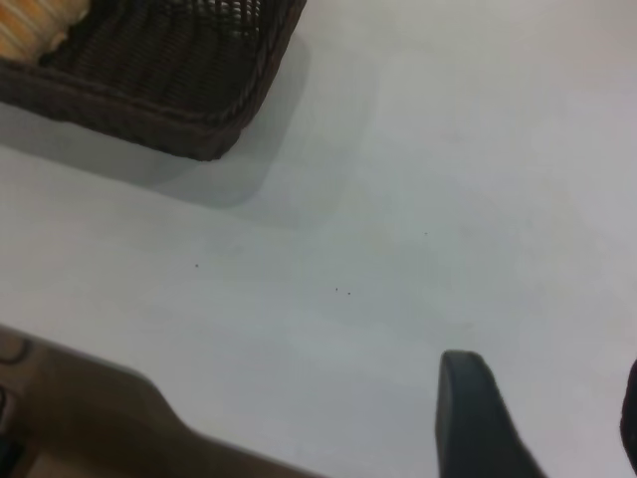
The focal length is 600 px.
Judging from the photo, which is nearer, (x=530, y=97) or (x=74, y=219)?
(x=74, y=219)

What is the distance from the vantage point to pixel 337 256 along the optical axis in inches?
18.43

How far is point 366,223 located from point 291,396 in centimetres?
15.0

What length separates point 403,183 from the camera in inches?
19.76

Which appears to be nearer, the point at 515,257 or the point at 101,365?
the point at 101,365

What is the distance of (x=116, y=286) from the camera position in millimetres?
445

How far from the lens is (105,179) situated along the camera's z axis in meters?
0.483

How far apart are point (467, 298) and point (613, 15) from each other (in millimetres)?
356

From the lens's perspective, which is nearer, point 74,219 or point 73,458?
point 74,219

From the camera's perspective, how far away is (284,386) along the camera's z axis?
42.2 centimetres

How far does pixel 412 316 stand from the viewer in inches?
17.75

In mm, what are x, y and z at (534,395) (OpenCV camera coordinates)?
(157, 107, 432)

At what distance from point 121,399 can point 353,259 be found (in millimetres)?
202

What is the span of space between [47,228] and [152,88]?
143 mm

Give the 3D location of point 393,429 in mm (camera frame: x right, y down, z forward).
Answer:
(55, 127, 415)

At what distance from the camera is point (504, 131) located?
53.3cm

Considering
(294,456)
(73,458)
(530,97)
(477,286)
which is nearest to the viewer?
(294,456)

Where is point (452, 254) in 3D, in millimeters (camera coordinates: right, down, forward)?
(109, 8, 476)

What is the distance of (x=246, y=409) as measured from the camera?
1.356ft

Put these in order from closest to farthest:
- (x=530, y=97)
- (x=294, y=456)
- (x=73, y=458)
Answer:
(x=294, y=456)
(x=530, y=97)
(x=73, y=458)

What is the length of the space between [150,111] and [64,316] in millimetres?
159

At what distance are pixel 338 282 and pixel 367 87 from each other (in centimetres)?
19.3

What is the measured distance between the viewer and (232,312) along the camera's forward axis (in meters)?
0.442
